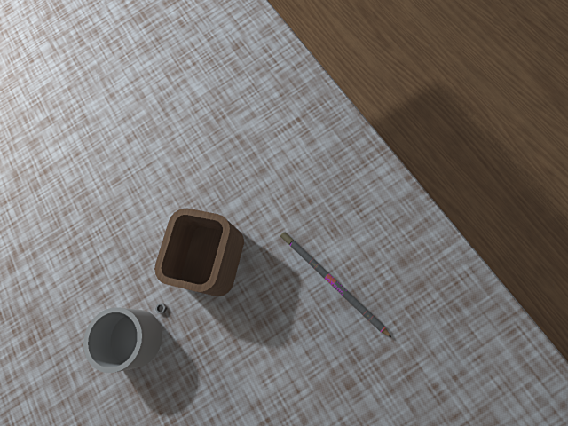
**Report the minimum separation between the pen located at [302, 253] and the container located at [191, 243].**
4 centimetres.

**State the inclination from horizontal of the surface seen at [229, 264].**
90°.

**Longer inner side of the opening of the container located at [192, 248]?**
6 centimetres.

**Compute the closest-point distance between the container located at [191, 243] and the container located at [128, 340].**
4 centimetres.

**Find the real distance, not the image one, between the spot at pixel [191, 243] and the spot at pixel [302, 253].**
12 centimetres.

